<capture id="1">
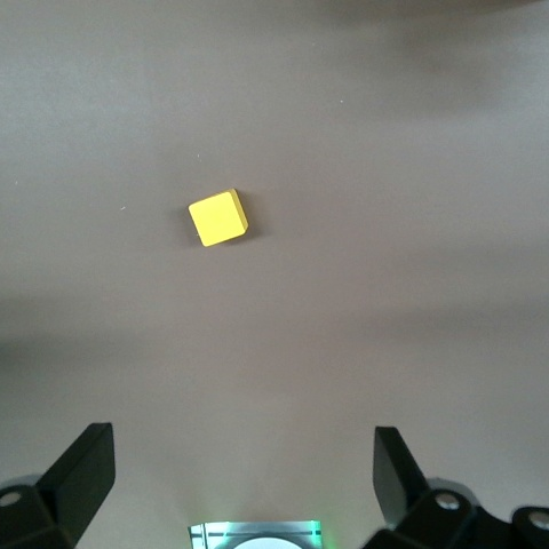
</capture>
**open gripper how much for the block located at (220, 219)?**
5.7 cm

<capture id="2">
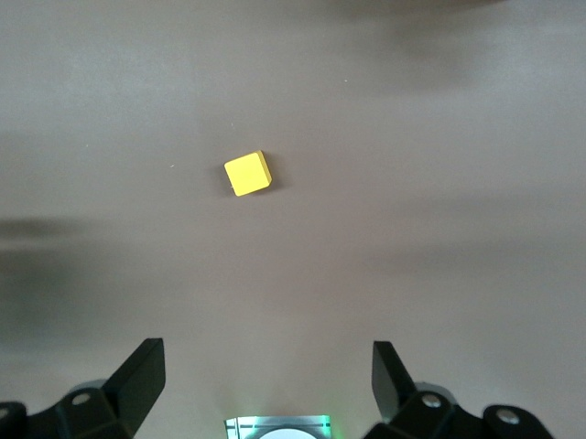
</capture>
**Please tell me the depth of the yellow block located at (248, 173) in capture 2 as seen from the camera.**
49.0 cm

